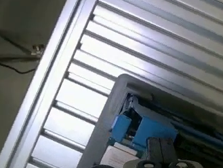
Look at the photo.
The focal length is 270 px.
the disk seen at (153, 129) z distance from camera: 7.1 inches
the spot at (57, 98) ↔ the spot at (212, 1) distance: 9.1 inches
deeper object, the spot at (3, 111) vs the spot at (57, 98): The spot at (3, 111)
estimated depth of the spot at (169, 109): 12.8 inches
the spot at (179, 73) distance from viewpoint: 13.0 inches
spatial distance the disk seen at (153, 129) to the spot at (3, 111): 46.2 inches
